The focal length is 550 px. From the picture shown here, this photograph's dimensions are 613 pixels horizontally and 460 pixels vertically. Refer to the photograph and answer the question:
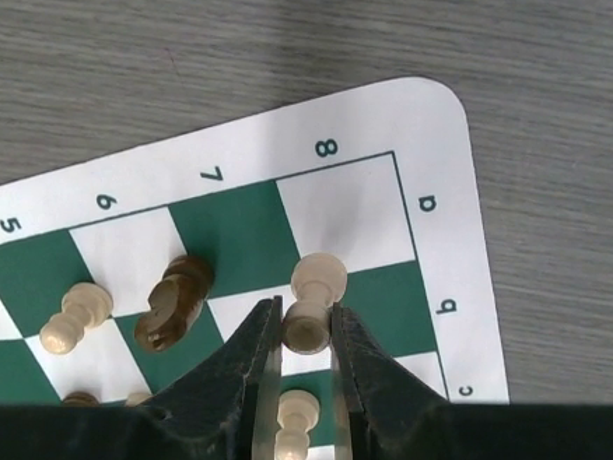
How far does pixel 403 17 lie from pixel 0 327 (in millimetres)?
179

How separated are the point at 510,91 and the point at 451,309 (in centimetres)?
7.2

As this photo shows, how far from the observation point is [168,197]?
0.176 meters

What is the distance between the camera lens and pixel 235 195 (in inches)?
6.83

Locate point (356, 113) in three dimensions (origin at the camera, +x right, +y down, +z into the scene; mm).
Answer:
(14, -33, 159)

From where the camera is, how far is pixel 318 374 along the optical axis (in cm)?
19.9

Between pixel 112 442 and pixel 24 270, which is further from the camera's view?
pixel 24 270

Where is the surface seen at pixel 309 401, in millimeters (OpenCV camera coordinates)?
(1, 63, 199)

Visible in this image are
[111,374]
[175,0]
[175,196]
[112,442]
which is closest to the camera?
[112,442]

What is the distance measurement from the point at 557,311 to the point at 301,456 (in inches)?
3.89

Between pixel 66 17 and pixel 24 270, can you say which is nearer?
pixel 66 17

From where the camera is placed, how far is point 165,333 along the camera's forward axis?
15.4 centimetres

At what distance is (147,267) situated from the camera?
0.617 feet

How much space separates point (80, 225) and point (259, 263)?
2.41 inches

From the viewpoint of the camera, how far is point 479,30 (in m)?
0.147

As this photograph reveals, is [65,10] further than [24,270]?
No

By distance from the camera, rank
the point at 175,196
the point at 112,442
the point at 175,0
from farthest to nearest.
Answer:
the point at 175,196, the point at 175,0, the point at 112,442

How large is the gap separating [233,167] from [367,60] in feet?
0.167

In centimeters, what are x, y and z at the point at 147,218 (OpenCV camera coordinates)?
(-5.2, -0.4, 18.0)

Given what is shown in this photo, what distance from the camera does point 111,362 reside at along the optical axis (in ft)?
0.679

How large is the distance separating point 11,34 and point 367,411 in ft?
0.495

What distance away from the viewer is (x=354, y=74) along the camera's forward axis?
0.510ft

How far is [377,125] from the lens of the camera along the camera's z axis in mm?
160
